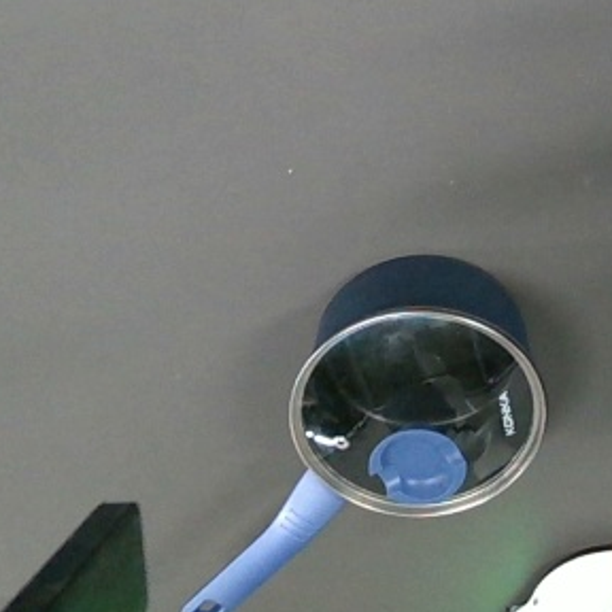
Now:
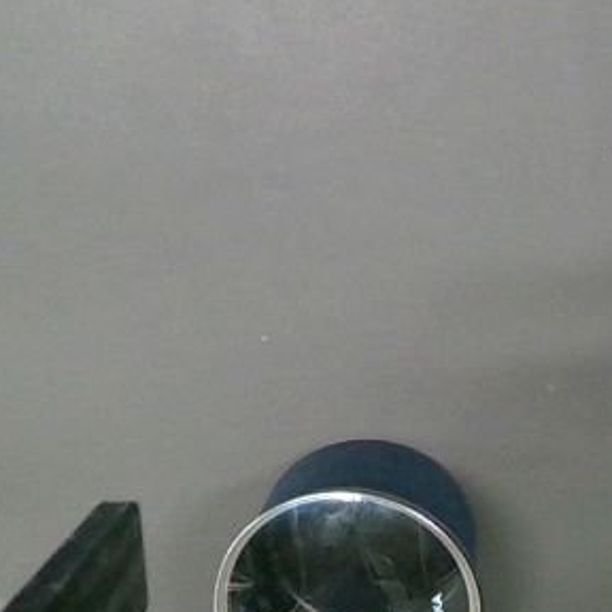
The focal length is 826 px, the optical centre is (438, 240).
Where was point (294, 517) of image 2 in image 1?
[354, 343]
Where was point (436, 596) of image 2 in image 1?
[502, 394]
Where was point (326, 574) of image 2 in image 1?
[393, 389]
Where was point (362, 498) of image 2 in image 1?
[416, 315]
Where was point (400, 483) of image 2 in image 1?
[450, 295]
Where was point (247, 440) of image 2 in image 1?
[290, 273]
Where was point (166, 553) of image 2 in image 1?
[230, 387]
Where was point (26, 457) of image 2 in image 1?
[75, 319]
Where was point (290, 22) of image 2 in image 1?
out of view
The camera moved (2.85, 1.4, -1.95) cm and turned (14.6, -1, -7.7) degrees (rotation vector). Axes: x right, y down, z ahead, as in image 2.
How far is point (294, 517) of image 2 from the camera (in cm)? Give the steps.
In image 1: (354, 343)
Lens distortion: small
Without the rotation = (354, 343) rotated by (-14.6, 1, 7.7) degrees = (335, 555)
Shift in x = 335 - 294 = 41 px
Pixels from centre = 335 - 438 = -103 px
Depth = (focal length * move right - pixels from centre * move ahead) / shift = (826 * 2.85 - (-103) * (-1.95)) / 41 = (2354.1 - 200.85) / 41 = 2153.25 / 41 = 52.5 cm
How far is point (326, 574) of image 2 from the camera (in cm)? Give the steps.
In image 1: (393, 389)
Lens distortion: small
Without the rotation = (393, 389) rotated by (-14.6, 1, 7.7) degrees = (368, 614)
Shift in x = 368 - 326 = 42 px
Pixels from centre = 368 - 438 = -70 px
Depth = (focal length * move right - pixels from centre * move ahead) / shift = (826 * 2.85 - (-70) * (-1.95)) / 42 = (2354.1 - 136.5) / 42 = 2217.6 / 42 = 52.8 cm
